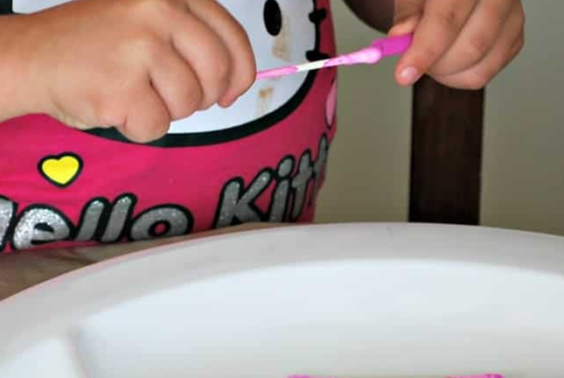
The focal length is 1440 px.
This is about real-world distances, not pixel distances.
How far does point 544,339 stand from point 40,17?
0.31 meters

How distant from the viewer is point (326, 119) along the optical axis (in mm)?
1085

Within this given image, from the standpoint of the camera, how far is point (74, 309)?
0.70 meters

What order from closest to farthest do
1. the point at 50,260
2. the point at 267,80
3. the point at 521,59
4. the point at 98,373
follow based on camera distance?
the point at 98,373, the point at 50,260, the point at 267,80, the point at 521,59

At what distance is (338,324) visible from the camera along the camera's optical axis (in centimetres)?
75

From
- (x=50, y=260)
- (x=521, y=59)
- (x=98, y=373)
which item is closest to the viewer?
(x=98, y=373)

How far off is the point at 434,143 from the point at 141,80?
46cm

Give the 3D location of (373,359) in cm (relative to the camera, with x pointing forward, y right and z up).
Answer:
(73, 5, -9)

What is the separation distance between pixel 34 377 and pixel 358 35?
3.99 ft

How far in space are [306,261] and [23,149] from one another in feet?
0.88

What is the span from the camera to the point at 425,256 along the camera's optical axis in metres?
0.76

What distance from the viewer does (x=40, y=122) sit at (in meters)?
0.94

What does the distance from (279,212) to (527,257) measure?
0.97 ft

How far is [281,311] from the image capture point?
2.45 feet

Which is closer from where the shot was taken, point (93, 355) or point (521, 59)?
point (93, 355)

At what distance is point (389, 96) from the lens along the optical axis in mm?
1853

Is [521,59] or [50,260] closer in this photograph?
[50,260]

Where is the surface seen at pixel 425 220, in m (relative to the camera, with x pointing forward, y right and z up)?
(1.13, 0.11, -0.02)

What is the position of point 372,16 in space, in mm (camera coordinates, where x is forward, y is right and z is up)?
(1118, 68, 131)

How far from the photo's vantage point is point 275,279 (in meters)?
0.75

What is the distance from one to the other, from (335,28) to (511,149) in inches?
10.4

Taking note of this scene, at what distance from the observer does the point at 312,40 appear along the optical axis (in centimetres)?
105

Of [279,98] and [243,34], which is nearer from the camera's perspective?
[243,34]
